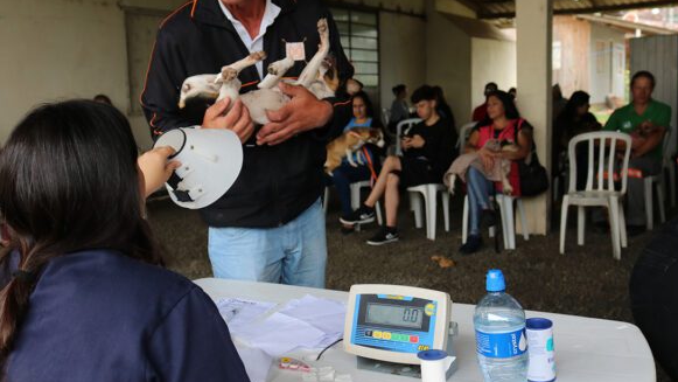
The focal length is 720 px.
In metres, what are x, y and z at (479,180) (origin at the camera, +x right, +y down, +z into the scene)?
(1.03, -0.08, 5.35)

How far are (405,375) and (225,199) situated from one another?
2.55ft

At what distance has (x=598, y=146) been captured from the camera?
617 cm

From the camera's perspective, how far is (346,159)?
6315mm

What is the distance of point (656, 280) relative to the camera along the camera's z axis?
5.08 ft

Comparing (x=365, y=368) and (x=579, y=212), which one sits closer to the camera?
(x=365, y=368)

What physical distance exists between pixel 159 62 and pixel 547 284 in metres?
3.07

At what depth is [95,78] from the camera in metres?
7.30

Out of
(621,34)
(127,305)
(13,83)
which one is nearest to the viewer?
(127,305)

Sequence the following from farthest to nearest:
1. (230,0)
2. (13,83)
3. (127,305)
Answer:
(13,83) → (230,0) → (127,305)

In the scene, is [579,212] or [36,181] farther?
[579,212]

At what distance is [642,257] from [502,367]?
2.00 feet

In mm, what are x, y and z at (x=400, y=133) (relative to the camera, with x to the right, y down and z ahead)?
(624, -578, 7326)

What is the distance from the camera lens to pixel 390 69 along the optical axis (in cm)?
1208

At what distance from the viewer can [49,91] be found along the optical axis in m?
6.91

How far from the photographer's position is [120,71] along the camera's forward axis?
7.55 metres

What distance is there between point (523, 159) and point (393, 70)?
7010 mm

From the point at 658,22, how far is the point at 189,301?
2369 cm

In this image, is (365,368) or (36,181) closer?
(36,181)

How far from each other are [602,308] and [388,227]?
2.21 metres

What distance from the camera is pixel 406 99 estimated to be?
38.6ft

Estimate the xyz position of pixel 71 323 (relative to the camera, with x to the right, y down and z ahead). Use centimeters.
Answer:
(-33, 16, 88)

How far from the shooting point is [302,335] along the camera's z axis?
5.29 ft
